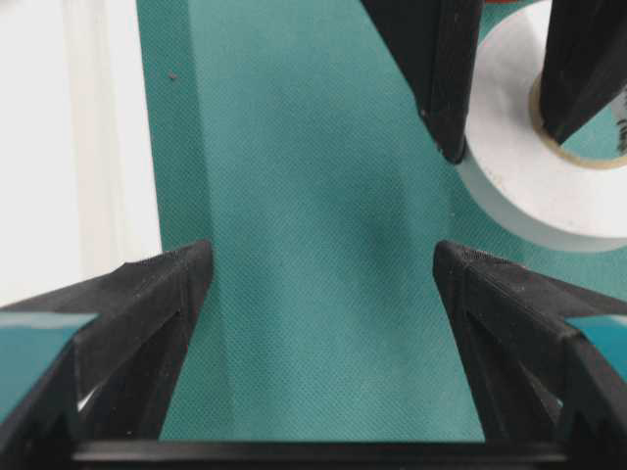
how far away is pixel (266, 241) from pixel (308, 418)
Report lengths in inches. 2.6 inches
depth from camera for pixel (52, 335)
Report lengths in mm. 96 millimeters
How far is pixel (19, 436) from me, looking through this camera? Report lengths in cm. 7.9 centimeters
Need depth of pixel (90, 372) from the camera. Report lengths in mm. 100 millimeters
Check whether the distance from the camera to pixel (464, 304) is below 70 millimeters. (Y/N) N
